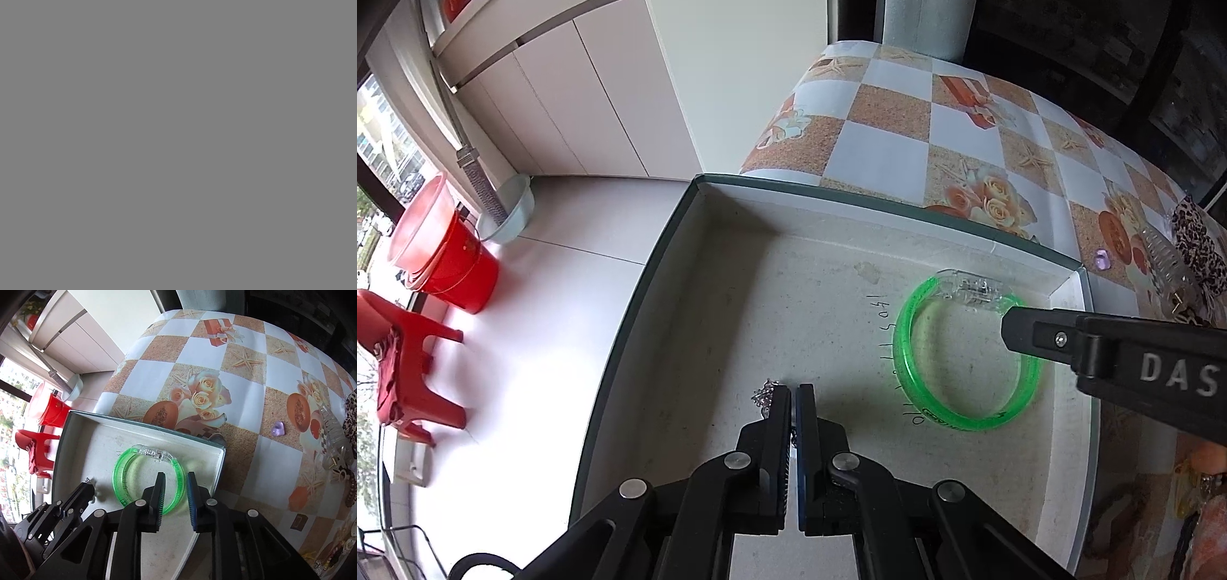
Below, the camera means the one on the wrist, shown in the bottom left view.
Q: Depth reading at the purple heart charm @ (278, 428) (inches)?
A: ~4.7 inches
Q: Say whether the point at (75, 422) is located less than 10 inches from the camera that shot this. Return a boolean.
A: true
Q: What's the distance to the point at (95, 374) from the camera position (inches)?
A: ~42.3 inches
